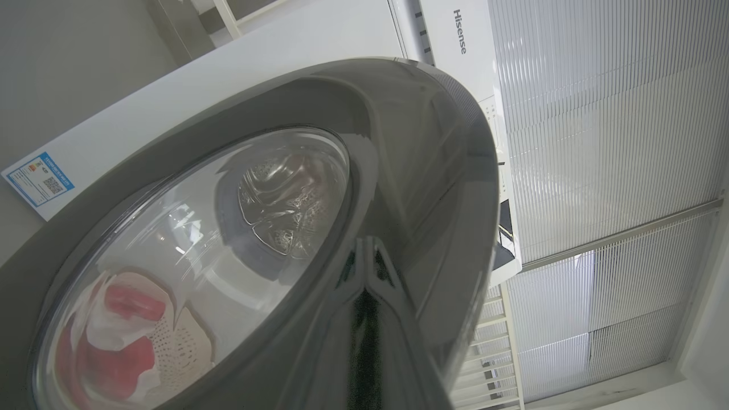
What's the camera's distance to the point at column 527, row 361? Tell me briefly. Around 2.15 m.
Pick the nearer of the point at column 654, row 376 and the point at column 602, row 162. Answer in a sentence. It looks like the point at column 602, row 162 is nearer.
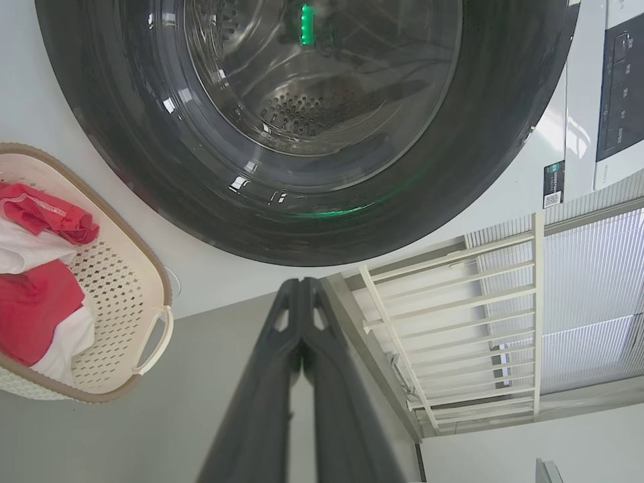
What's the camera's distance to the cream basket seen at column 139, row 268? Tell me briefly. Around 0.48 m.
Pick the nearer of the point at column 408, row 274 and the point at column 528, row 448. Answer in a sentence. It looks like the point at column 408, row 274 is nearer.
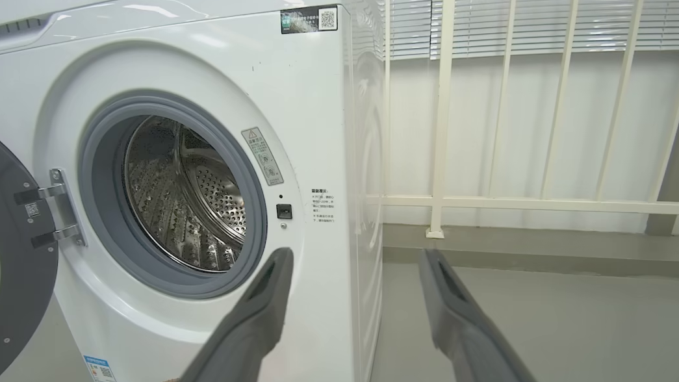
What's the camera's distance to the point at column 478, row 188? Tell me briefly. Around 1.42 m.
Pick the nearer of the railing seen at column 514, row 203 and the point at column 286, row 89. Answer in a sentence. It looks like the point at column 286, row 89 is nearer.
